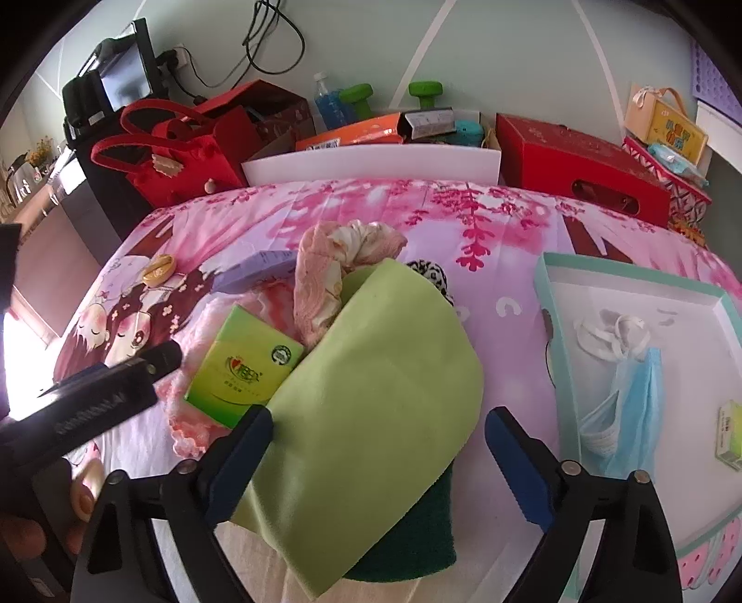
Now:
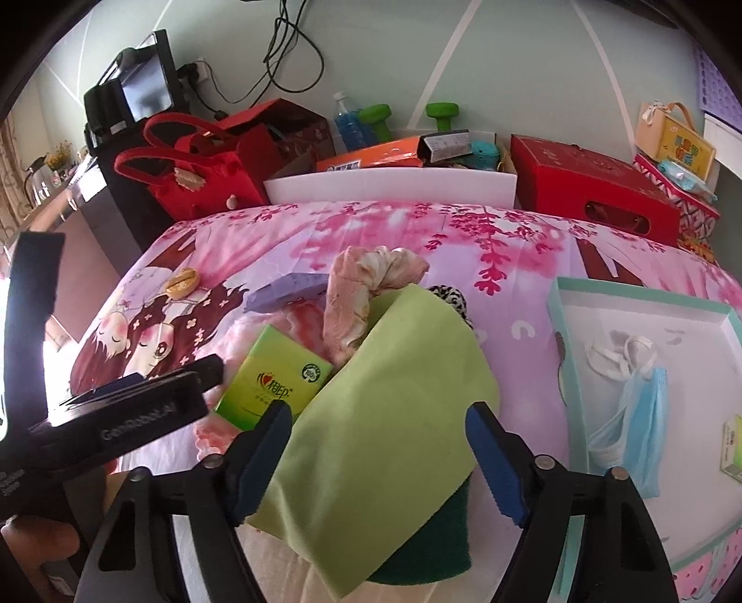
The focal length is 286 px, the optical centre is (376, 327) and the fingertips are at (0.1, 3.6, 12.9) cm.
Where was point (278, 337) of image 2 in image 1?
[247, 319]
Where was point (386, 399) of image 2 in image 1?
[359, 380]
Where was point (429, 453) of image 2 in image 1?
[406, 440]
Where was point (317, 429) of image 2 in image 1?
[287, 415]
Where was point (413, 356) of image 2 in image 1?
[389, 334]
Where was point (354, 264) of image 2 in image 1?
[325, 238]
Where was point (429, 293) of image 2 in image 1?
[407, 268]
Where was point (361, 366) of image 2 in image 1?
[332, 345]
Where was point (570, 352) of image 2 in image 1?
[558, 331]
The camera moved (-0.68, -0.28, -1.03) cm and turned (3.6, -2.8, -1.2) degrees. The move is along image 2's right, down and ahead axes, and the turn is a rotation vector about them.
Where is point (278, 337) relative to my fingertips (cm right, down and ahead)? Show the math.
In image 1: (247, 319)
Lens distortion: too large to triangulate
Depth by eye: about 15.5 cm
Right of the camera: about -5.5 cm
Down from the camera: about 0.5 cm
Offset = (right, down, depth) - fingertips = (-5.5, 0.5, 15.5) - (0.1, 3.6, 12.9) = (-5.6, -3.1, 2.6) cm
Is that point where the fingertips would close? no
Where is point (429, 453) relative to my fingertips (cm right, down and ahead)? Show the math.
In image 1: (406, 440)
Lens distortion: too large to triangulate
Depth by eye: about 11.6 cm
Right of the camera: about 2.3 cm
Down from the camera: about 5.6 cm
Offset = (right, down, depth) - fingertips = (2.3, 5.6, 11.6) - (0.1, 3.6, 12.9) = (2.2, 2.0, -1.3) cm
Is that point where the fingertips would close? maybe
